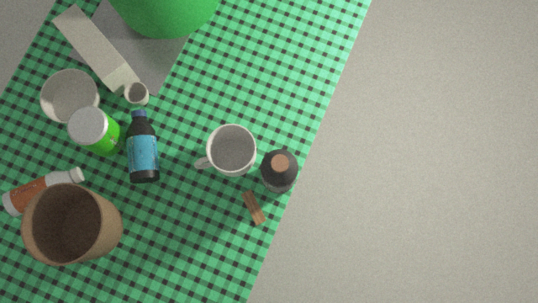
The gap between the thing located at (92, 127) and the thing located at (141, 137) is 0.9 cm.
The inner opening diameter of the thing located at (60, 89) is 10.8 cm.
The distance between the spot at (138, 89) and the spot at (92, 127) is 15.1 cm.
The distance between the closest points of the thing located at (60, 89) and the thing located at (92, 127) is 1.2 cm.
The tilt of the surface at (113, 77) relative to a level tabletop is 89 deg.
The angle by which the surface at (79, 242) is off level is 0 deg.
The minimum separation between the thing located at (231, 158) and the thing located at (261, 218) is 3.2 cm.
